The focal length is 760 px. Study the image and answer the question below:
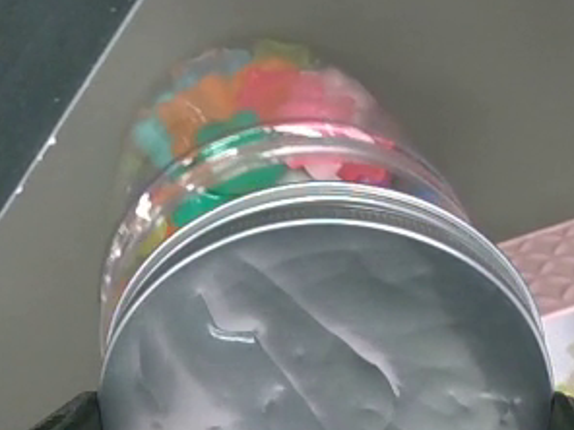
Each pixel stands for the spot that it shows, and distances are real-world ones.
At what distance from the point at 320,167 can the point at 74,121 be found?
0.375 feet

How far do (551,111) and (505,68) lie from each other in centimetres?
2.3

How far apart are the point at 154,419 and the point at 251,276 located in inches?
1.28

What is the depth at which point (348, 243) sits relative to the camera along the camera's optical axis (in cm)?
12.3

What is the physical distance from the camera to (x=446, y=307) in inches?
4.93

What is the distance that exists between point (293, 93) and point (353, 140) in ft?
0.119

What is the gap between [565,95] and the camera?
25.0cm

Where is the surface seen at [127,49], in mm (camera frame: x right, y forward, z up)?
(-45, 228, 46)

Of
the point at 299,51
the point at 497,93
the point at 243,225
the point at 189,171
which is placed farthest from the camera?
the point at 497,93

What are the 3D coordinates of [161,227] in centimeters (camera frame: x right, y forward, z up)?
(-2.3, 14.5, -0.3)

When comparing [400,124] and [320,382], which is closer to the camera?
[320,382]

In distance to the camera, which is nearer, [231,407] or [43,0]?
[231,407]

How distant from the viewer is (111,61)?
8.98 inches

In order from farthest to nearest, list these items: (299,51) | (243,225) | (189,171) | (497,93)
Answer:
1. (497,93)
2. (299,51)
3. (189,171)
4. (243,225)

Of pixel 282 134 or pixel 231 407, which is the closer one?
pixel 231 407

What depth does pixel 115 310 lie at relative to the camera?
13.7 centimetres

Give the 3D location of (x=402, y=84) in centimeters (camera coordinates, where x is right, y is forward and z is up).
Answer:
(3.6, 24.1, 4.0)

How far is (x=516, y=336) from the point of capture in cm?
12.7

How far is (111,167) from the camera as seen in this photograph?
0.241 meters

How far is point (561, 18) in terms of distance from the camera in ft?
0.785

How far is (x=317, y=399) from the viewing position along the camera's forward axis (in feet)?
0.430

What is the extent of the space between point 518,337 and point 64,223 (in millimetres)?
162

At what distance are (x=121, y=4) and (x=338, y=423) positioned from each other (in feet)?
0.477
